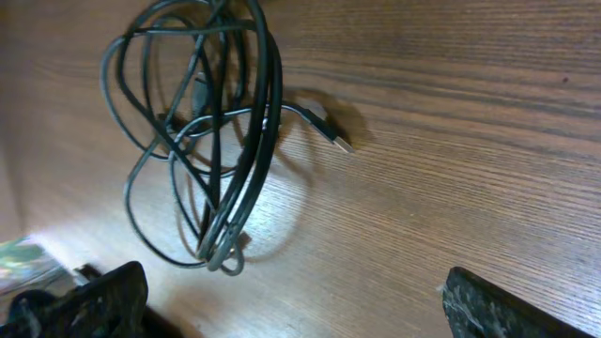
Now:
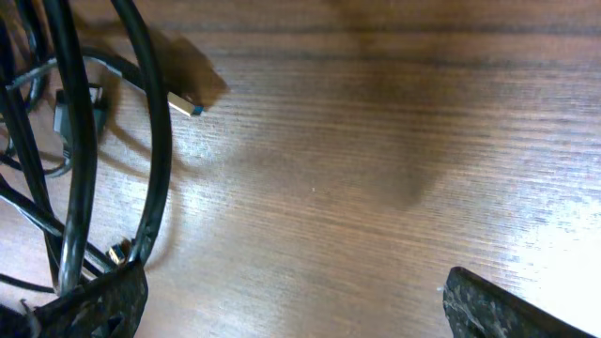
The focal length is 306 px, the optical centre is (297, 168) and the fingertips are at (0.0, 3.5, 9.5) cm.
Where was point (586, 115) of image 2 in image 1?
out of view
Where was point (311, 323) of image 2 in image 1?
[384, 325]
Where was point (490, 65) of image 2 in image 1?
[549, 152]
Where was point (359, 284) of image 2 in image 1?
[430, 293]
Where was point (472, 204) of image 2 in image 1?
[530, 242]
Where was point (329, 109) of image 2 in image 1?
[435, 162]
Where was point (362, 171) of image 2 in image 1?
[451, 207]
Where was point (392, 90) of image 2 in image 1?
[481, 157]
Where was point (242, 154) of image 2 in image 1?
[364, 183]
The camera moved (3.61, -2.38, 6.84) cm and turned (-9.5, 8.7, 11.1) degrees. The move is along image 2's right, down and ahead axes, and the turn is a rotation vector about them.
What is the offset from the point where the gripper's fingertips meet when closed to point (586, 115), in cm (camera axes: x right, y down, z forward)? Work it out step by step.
In image 1: out of view, so can't triangulate
Estimated depth ≈ 8.5 cm
Right of the camera = (x − centre x) × depth / focal length = (586 − 297) × 8.5 / 306 = 8.0 cm
Down from the camera = (y − centre y) × depth / focal length = (115 − 168) × 8.5 / 306 = -1.5 cm
Offset = (right, down, depth) − fingertips = (8.0, -1.5, 8.5) − (0.0, 3.5, 9.5) = (8.0, -5.0, -1.0) cm
Between the fingers? no
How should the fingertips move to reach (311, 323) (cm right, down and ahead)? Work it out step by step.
In image 1: (384, 325)
Lens distortion: small
With the camera's turn undone = (384, 325) rotated by (9.5, -8.7, -11.1) degrees = (353, 248)
Disparity in y = 248 − 323 = -75 px
Pixels from centre = 248 − 168 = 80 px
Depth = (focal length × move down − pixels from centre × move ahead) / disparity = (306 × (-2.38) − 80 × 6.84) / (-75) = (-728.28 − 547.2) / (-75) = -1275.48 / (-75) = 17.0 cm
Right of the camera = (x − centre x) × depth / focal length = (311 − 297) × 17.0 / 306 = 0.8 cm
Down from the camera = (y − centre y) × depth / focal length = (323 − 168) × 17.0 / 306 = 8.6 cm
Offset = (right, down, depth) − fingertips = (0.8, 8.6, 17.0) − (0.0, 3.5, 9.5) = (0.8, 5.1, 7.5) cm
Between the fingers? no
